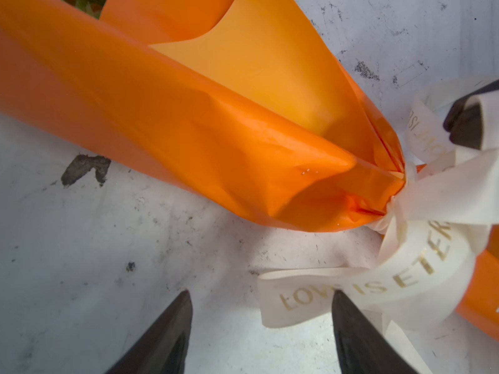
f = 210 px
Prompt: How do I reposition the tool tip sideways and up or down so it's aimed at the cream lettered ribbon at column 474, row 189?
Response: Right 74 mm, then up 53 mm

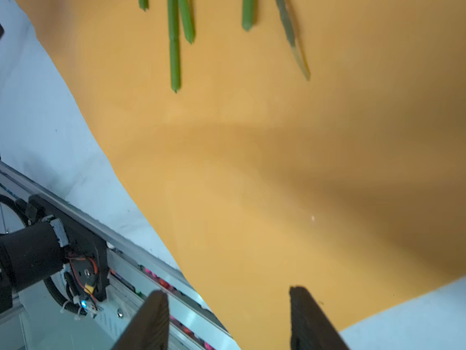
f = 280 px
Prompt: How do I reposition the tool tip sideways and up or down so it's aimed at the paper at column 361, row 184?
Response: Right 61 mm, then up 17 mm

